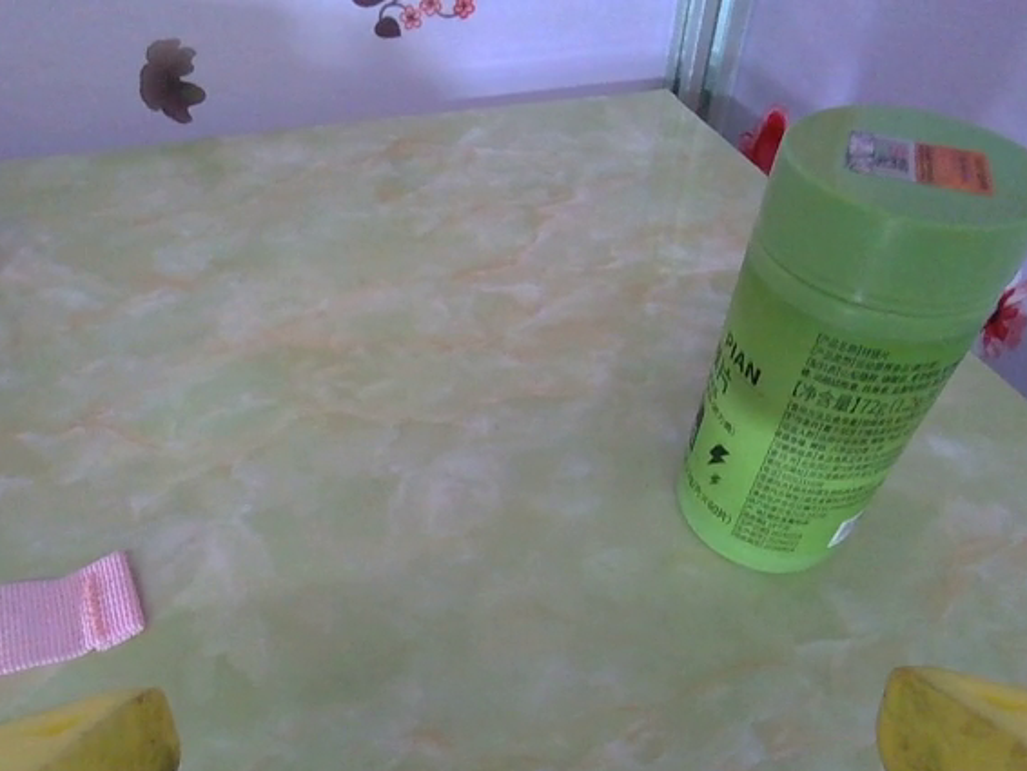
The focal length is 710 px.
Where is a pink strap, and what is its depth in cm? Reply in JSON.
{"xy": [35, 626], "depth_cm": 17.9}
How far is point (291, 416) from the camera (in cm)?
23.4
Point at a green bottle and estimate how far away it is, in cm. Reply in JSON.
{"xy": [833, 418], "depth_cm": 15.0}
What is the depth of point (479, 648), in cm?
17.8
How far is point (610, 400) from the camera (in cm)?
24.2
